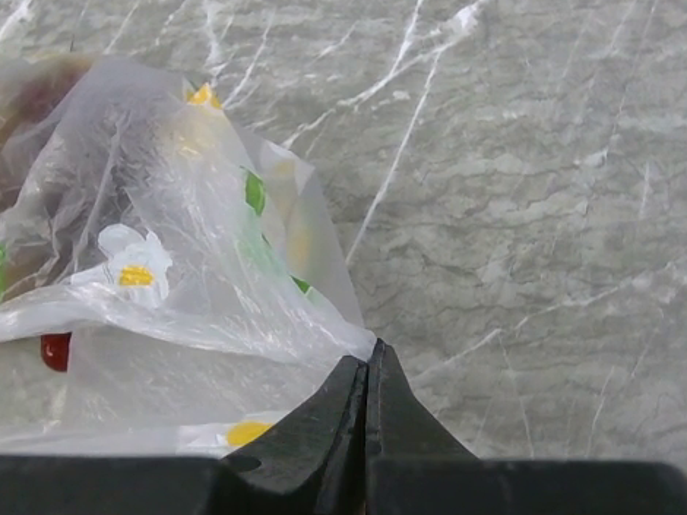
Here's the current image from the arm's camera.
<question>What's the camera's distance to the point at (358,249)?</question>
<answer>About 0.296 m from the camera.</answer>
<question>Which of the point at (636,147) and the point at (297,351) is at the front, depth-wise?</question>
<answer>The point at (297,351), by the look of it.</answer>
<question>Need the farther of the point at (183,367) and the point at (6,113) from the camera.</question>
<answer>The point at (6,113), it's more distant.</answer>
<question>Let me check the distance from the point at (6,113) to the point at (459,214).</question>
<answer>Roughly 0.207 m.</answer>
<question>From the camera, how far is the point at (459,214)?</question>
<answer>The point at (459,214) sits about 0.289 m away.</answer>
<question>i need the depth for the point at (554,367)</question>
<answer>The depth is 0.264 m.</answer>
